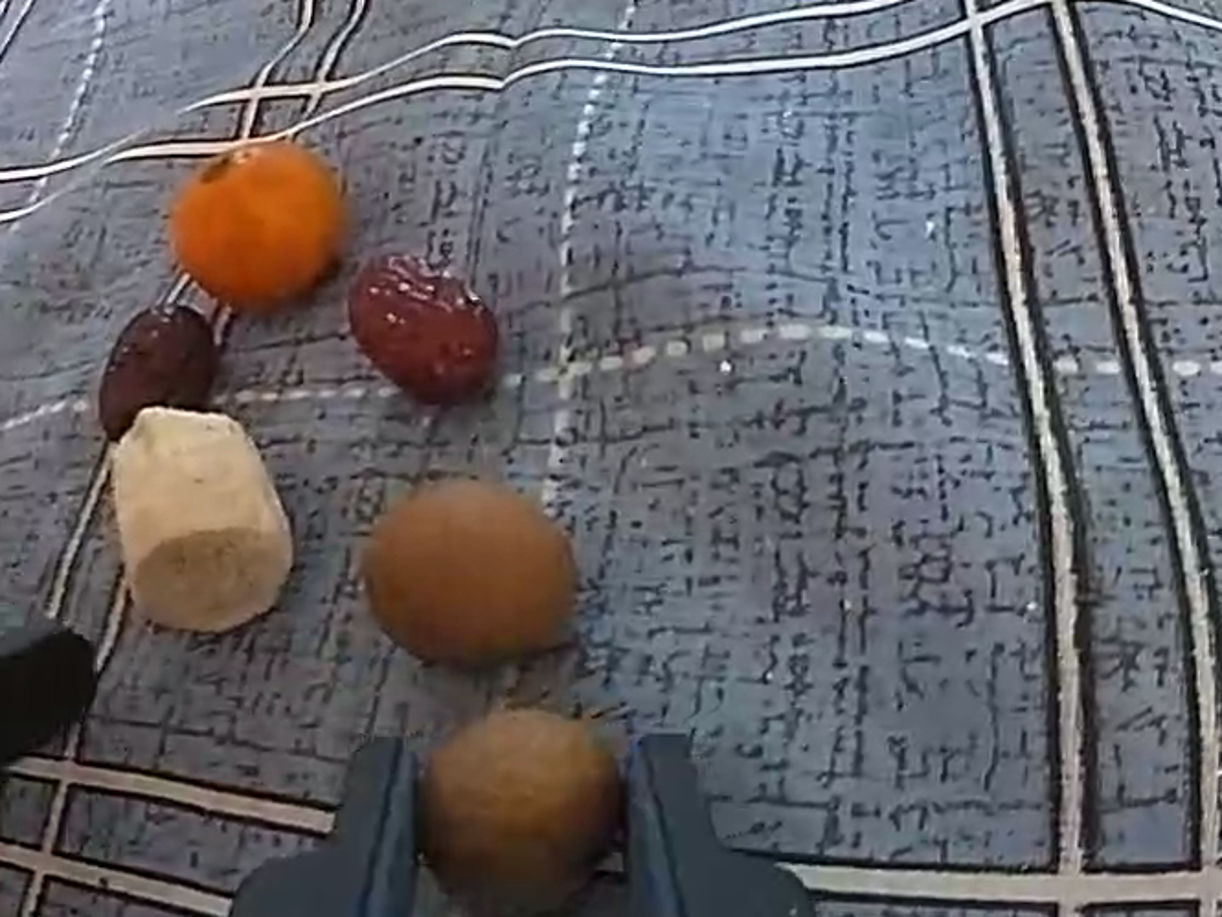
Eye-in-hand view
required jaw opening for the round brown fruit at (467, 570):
1.0 in
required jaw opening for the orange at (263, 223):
1.2 in
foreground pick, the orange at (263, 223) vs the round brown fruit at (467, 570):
The round brown fruit
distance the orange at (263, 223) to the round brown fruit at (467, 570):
3.3 in
